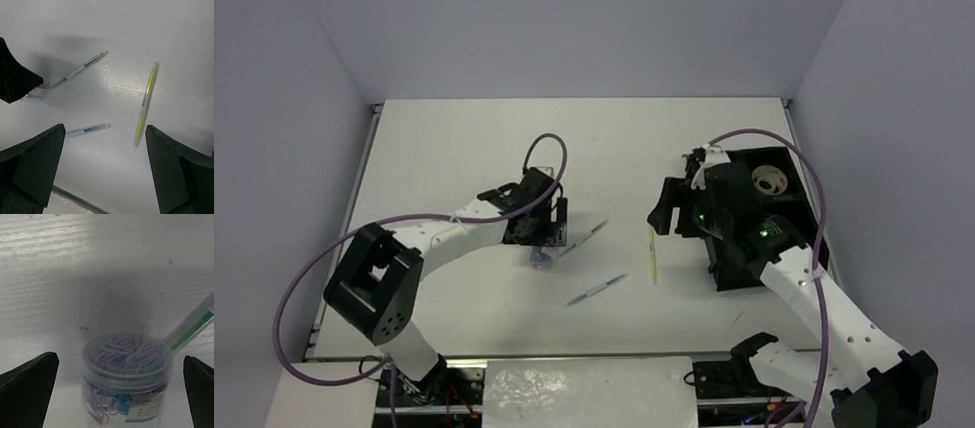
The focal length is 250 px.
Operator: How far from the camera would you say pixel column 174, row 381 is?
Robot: 0.199 metres
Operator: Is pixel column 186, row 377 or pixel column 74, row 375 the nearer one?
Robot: pixel column 186, row 377
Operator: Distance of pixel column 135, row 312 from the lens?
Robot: 0.180 metres
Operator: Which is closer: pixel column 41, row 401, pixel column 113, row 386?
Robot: pixel column 41, row 401
